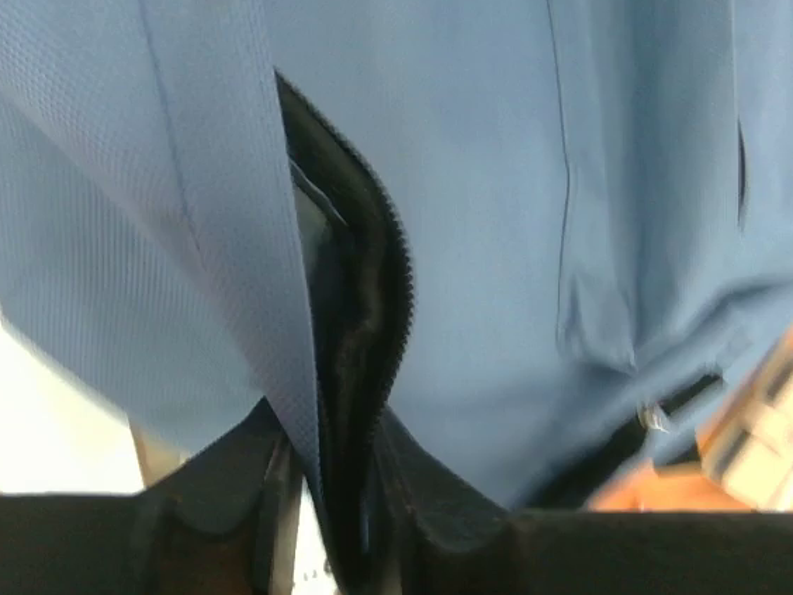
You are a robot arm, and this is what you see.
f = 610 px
[request] The soft slate-blue fabric backpack at (637, 145) is on the left or the right of the end effector?
[reply] Right
[request] With 25 centimetres more along my pointing direction, would I still be short of the soft slate-blue fabric backpack at (637, 145)? Yes or no?
[reply] No
